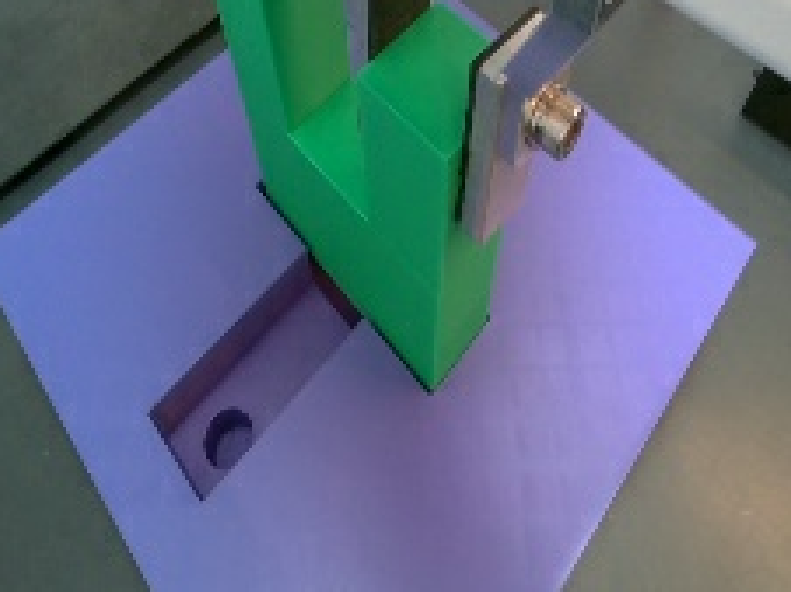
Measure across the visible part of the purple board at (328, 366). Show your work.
Real size ~ 24.1 cm
Edges: (40, 201), (600, 521)
Size in pixels = sqrt((600 - 40)**2 + (521 - 201)**2) = 645 px
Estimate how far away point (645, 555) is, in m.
0.225
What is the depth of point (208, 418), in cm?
21.5
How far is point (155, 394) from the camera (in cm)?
19.7
